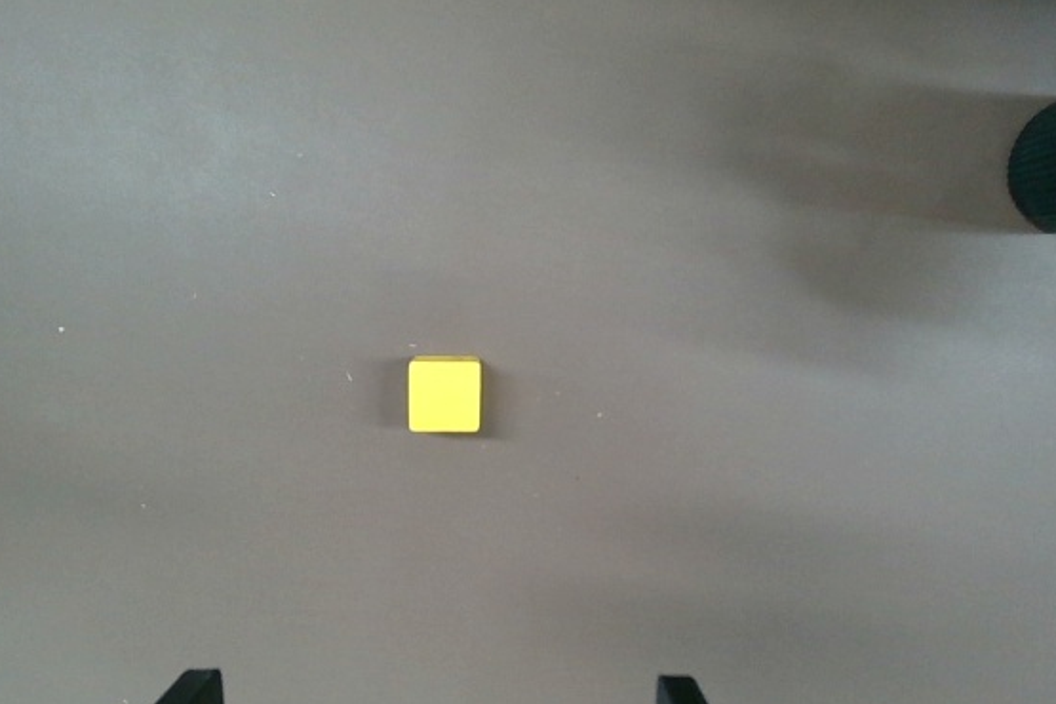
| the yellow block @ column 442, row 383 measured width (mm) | 49 |
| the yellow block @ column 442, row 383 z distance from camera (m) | 0.51 |
